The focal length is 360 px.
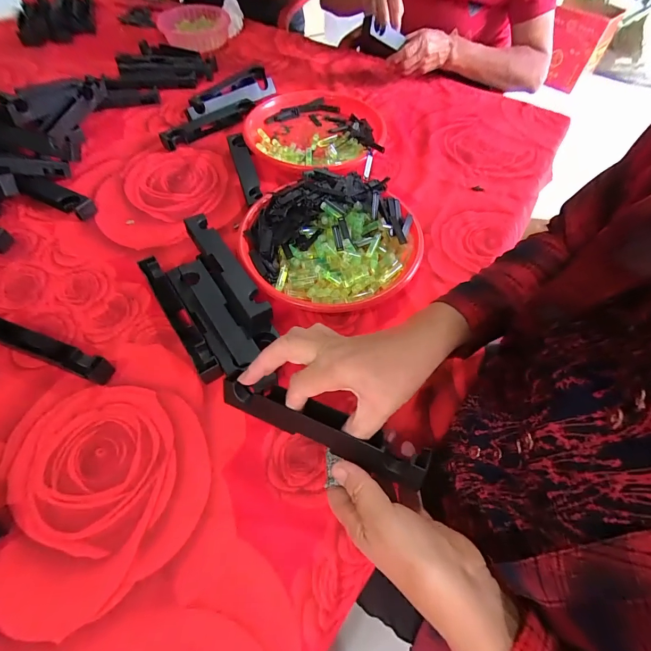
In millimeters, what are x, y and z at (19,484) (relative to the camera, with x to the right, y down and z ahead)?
(-304, 158, 360)

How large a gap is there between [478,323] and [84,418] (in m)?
0.42

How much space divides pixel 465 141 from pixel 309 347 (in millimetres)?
634

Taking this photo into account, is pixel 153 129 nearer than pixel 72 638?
No

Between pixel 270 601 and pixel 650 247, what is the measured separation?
0.38 meters

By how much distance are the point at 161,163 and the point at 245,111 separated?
21.1 centimetres

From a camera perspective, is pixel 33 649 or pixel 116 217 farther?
pixel 116 217

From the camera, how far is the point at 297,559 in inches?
13.15

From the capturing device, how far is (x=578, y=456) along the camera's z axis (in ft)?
0.69

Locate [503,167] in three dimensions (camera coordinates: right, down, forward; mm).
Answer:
(325, -288, 659)

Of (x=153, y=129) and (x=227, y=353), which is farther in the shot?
(x=153, y=129)

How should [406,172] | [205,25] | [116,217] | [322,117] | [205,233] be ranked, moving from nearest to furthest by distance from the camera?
[205,233] → [116,217] → [406,172] → [322,117] → [205,25]

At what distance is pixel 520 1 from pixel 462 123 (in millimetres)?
377

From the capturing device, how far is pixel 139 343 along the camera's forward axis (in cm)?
44.8

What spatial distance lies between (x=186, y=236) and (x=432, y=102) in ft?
2.05

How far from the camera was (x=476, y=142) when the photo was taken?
0.71 meters

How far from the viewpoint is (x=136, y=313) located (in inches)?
18.55

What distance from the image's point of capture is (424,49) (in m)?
0.78

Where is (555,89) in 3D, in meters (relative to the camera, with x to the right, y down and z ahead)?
(1.354, -1.391, 2.129)

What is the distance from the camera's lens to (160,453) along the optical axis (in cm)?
38.1

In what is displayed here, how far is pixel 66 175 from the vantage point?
603 millimetres

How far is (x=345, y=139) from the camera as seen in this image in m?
0.68

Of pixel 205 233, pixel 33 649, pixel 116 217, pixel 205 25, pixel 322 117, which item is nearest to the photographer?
pixel 33 649
